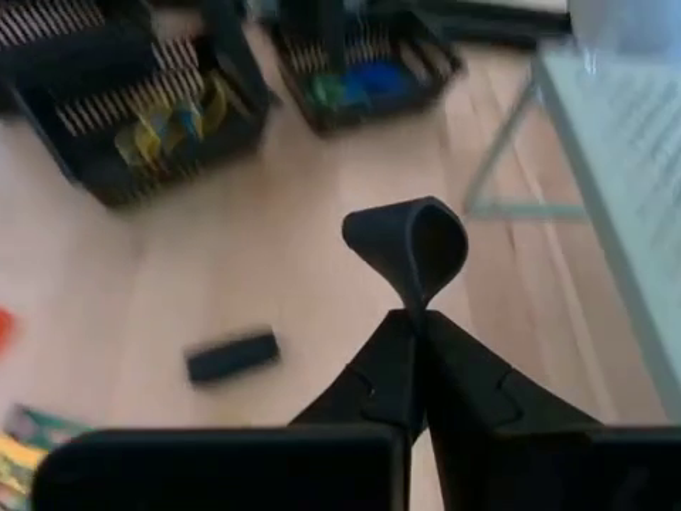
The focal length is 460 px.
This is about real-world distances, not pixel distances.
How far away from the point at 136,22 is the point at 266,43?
0.12m

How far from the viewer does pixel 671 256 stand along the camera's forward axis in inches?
7.56

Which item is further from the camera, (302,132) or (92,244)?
(302,132)

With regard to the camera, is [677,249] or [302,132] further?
[302,132]

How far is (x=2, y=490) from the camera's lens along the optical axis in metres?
0.25

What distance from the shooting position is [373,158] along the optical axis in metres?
0.41

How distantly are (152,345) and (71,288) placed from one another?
0.07m

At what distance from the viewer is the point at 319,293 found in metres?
0.34

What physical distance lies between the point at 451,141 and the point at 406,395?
1.313ft

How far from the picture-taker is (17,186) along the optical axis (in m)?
0.35

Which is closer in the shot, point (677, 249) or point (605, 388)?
point (677, 249)

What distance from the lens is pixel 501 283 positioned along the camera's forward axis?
35.6cm

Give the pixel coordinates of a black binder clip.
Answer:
(407, 247)

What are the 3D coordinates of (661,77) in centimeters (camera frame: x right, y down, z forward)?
(19.7, -10.9, 26.6)

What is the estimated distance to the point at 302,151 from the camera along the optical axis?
404 mm

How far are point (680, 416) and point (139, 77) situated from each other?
0.42 metres

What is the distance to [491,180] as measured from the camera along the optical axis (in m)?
0.41

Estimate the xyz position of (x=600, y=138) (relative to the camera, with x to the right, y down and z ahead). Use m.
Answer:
(0.135, -0.061, 0.227)
